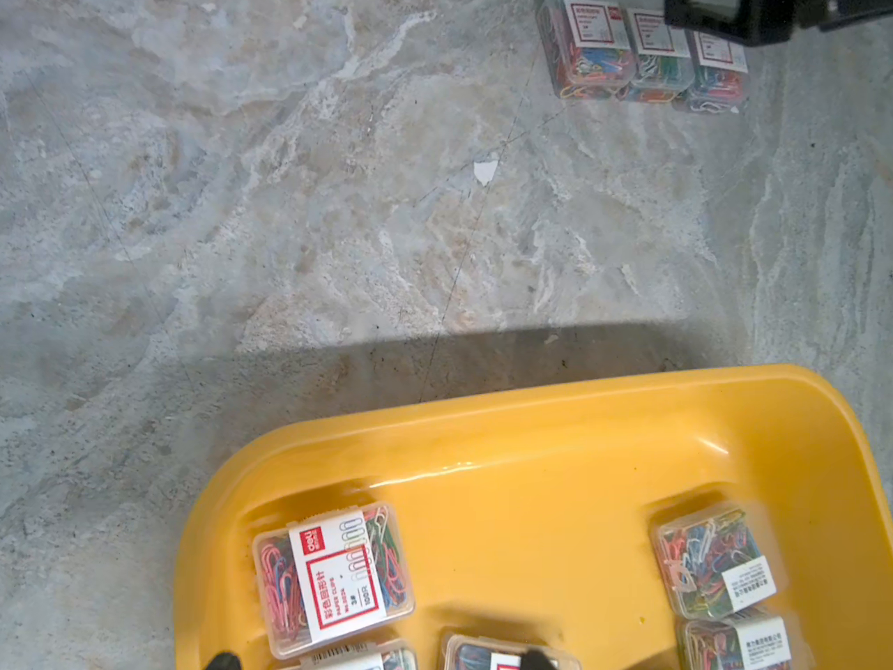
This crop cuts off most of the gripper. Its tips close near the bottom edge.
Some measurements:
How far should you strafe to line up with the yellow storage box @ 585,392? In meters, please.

It comes to 0.094 m right.

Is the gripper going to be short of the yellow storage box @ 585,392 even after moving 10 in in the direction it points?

No

